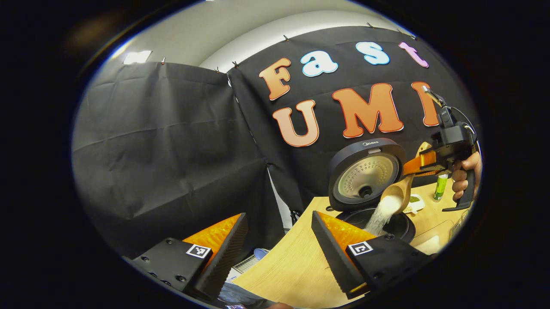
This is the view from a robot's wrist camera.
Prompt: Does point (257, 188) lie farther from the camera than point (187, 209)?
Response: Yep.

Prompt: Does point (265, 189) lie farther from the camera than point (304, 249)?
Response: Yep.

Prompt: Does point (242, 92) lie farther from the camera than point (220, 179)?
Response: Yep.

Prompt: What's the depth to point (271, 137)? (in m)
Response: 1.05 m.

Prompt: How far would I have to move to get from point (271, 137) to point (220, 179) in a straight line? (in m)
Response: 0.53 m.

